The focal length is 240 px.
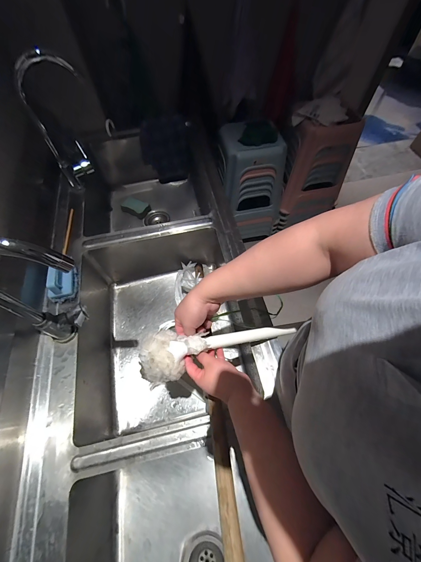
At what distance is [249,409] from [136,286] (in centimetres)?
65.5

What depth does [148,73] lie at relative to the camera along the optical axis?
3.397 ft

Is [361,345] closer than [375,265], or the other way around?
[361,345]

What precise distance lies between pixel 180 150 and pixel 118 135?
0.254 m

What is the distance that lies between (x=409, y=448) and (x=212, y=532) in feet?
2.188

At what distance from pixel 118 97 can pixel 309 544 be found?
155.3cm

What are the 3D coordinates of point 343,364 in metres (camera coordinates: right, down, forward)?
(0.123, 0.077, 0.219)

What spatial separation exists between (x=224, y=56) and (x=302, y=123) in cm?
45.0

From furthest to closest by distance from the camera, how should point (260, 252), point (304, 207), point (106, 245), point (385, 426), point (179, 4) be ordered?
point (304, 207) > point (179, 4) > point (106, 245) > point (260, 252) > point (385, 426)

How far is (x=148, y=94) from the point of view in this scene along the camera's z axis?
1120 mm

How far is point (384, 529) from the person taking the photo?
15.1 cm

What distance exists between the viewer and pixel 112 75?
104.2 centimetres

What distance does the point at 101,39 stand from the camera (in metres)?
0.917

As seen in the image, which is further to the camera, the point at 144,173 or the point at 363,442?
the point at 144,173

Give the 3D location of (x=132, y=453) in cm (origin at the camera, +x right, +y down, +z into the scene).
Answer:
(-15.2, 33.8, 46.5)

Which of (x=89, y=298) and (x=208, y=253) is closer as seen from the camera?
(x=89, y=298)

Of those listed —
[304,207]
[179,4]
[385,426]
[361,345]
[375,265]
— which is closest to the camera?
[385,426]

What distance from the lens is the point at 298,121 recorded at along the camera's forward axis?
3.774 ft

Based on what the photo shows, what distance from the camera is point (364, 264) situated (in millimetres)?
249

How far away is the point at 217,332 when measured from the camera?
0.807 metres

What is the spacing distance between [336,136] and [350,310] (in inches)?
49.44

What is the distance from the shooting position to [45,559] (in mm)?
402

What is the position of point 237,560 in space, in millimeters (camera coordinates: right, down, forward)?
(38, 392, 332)
